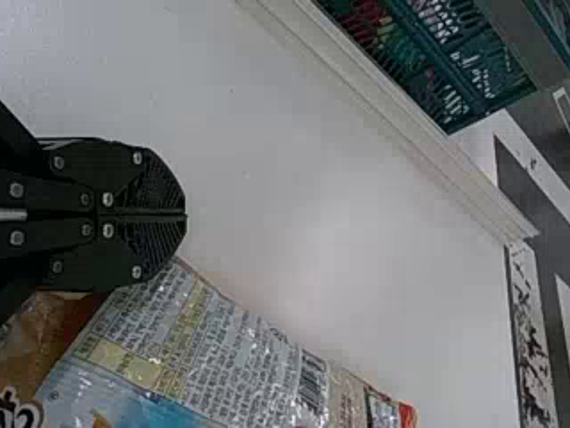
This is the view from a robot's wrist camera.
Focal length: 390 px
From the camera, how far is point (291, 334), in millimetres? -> Approximately 245mm
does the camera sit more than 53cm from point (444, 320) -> No
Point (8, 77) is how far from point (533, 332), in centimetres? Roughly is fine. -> Approximately 271cm
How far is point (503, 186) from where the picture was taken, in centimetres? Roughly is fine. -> Approximately 268cm
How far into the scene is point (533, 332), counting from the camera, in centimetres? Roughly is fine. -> Approximately 222cm
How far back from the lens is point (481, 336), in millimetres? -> Approximately 386mm
